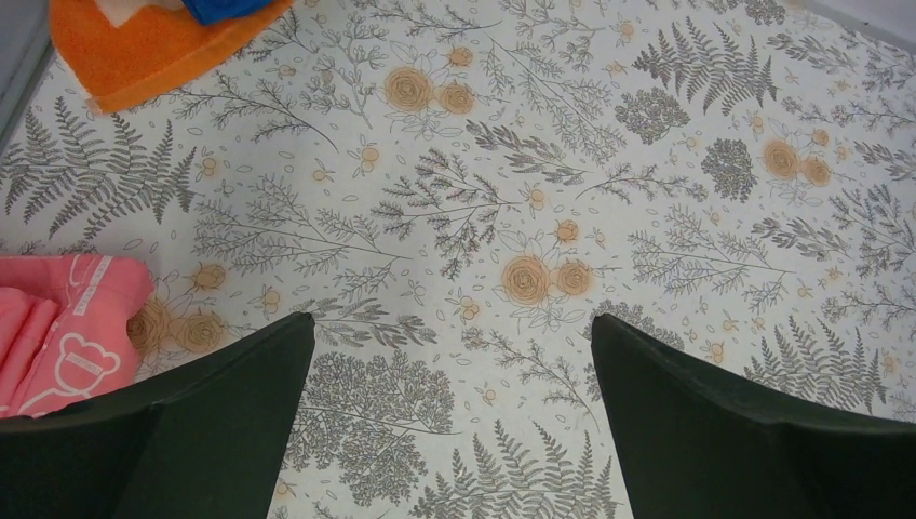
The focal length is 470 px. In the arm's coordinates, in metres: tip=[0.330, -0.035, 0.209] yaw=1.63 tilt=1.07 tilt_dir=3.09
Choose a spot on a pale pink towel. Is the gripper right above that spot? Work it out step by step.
Pale pink towel: at (71, 296)
Spot straight below the gripper: (401, 340)
Gap right in the image ≈ -0.191 m
Gap up in the image ≈ 0.022 m
Image right, in the arm's axes = (cos(yaw), sin(yaw)) = (cos(1.63), sin(1.63)) = (-0.059, 0.998)
Image up, in the arm's axes = (-sin(yaw), cos(yaw)) = (-0.998, -0.059)
Move = gap right · image right + gap up · image up = -0.191 · (-0.059, 0.998) + 0.022 · (-0.998, -0.059) = (-0.011, -0.192) m
Target = tip + move = (0.330, -0.035) + (-0.011, -0.192) = (0.319, -0.227) m
Distance to move = √((-0.011)² + (-0.192)²) = 0.192 m
Lined up (within 0.02 m)? 0.192 ≥ 0.02, so no
